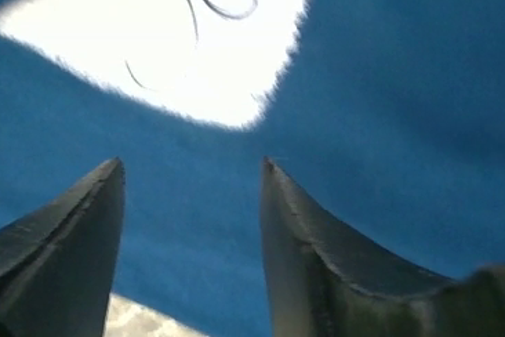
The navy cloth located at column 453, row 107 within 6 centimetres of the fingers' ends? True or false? false
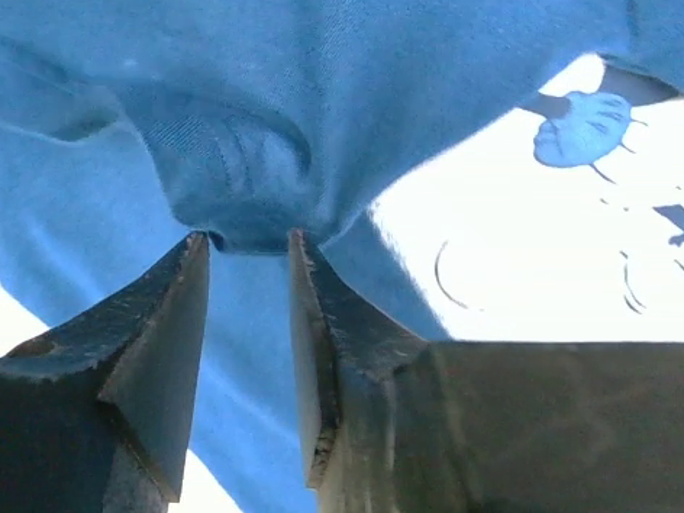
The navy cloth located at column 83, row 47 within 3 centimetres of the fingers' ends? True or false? false
